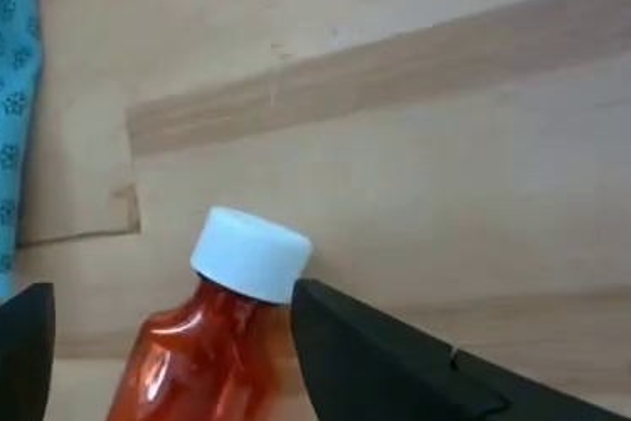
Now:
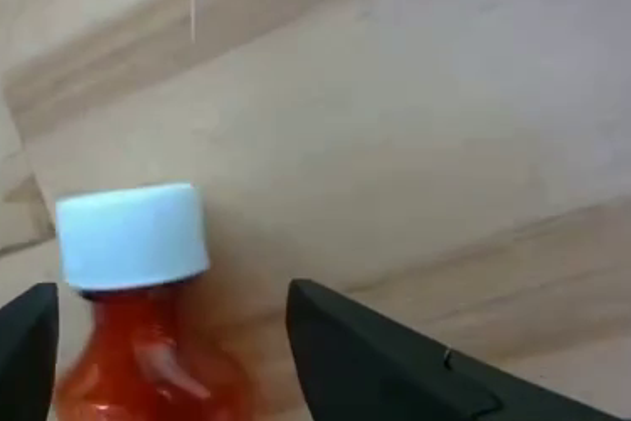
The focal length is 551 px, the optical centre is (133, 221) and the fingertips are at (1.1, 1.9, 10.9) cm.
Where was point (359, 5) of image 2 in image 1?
[392, 115]
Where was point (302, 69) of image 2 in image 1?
[343, 151]
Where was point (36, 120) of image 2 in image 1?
[144, 145]
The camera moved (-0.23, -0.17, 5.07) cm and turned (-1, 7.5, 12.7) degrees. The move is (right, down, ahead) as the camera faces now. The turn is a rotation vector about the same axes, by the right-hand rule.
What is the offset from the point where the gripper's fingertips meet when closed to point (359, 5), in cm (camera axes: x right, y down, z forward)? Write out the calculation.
Match in image 1: (392, 115)
Lens distortion: small
With the camera's turn undone = (392, 115) rotated by (1, -7.5, -12.7) degrees = (281, 66)
Disparity in x = 281 - 359 = -78 px
Pixels from centre = 281 - 133 = 148 px
Depth = (focal length * move right - pixels from centre * move ahead) / disparity = (551 * (-0.23) - 148 * 5.07) / (-78) = (-126.73 - 750.36) / (-78) = -877.09 / (-78) = 11.2 cm
Right of the camera = (x - centre x) * depth / focal length = (359 - 133) * 11.2 / 551 = 4.6 cm
Down from the camera = (y - centre y) * depth / focal length = (5 - 221) * 11.2 / 551 = -4.4 cm
From the fingertips = (right, down, depth) - fingertips = (4.6, -4.4, 11.2) - (1.1, 1.9, 10.9) = (3.5, -6.3, 0.3) cm
Is that point where the fingertips would close? no
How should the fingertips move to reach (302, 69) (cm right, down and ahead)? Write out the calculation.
Match in image 1: (343, 151)
Lens distortion: small
With the camera's turn undone = (343, 151) rotated by (1, -7.5, -12.7) degrees = (244, 109)
Disparity in x = 244 - 302 = -58 px
Pixels from centre = 244 - 133 = 111 px
Depth = (focal length * move right - pixels from centre * move ahead) / disparity = (551 * (-0.23) - 111 * 5.07) / (-58) = (-126.73 - 562.77) / (-58) = -689.5 / (-58) = 11.9 cm
Right of the camera = (x - centre x) * depth / focal length = (302 - 133) * 11.9 / 551 = 3.6 cm
Down from the camera = (y - centre y) * depth / focal length = (69 - 221) * 11.9 / 551 = -3.3 cm
From the fingertips = (right, down, depth) - fingertips = (3.6, -3.3, 11.9) - (1.1, 1.9, 10.9) = (2.5, -5.2, 1.0) cm
Is that point where the fingertips would close? no
